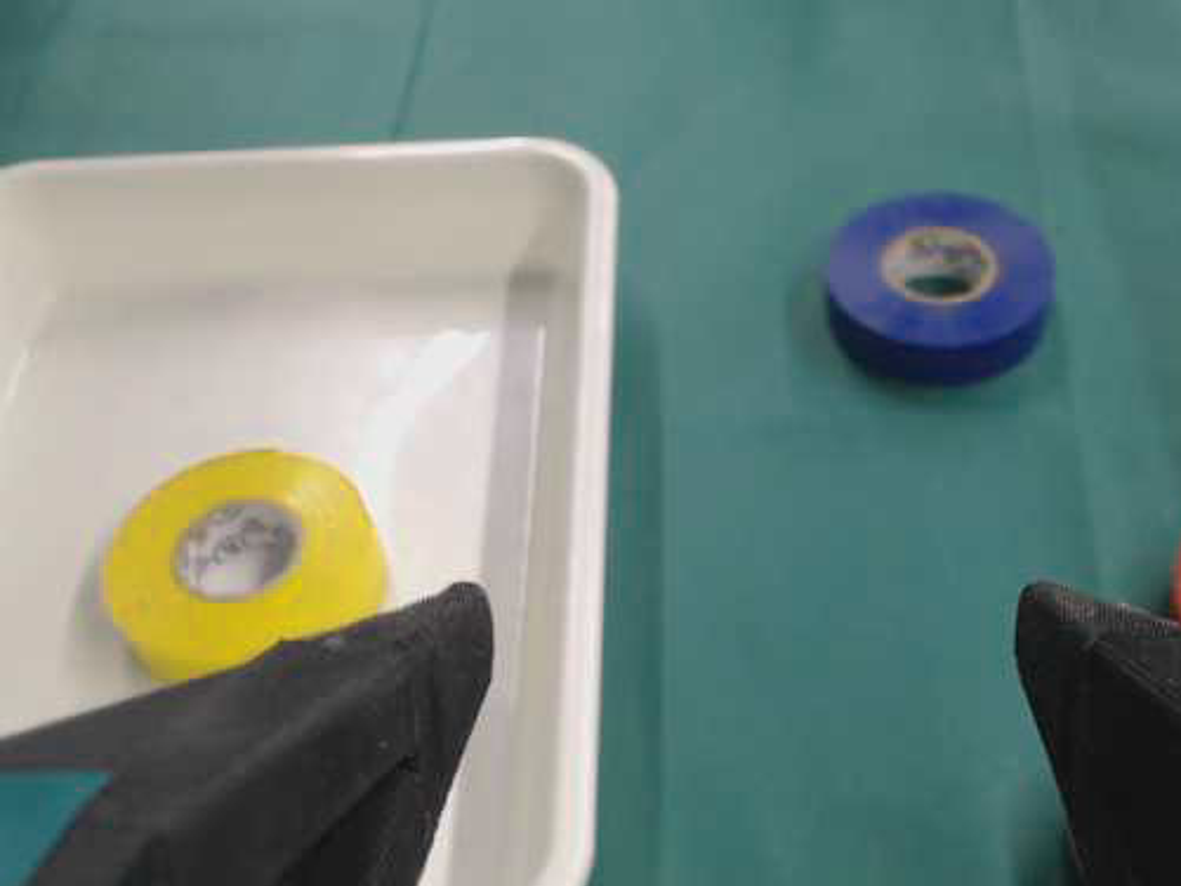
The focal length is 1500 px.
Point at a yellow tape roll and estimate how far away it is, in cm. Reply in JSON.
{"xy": [253, 552], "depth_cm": 43.4}
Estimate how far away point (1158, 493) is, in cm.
45.2
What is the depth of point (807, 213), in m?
0.54
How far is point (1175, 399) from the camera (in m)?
0.48
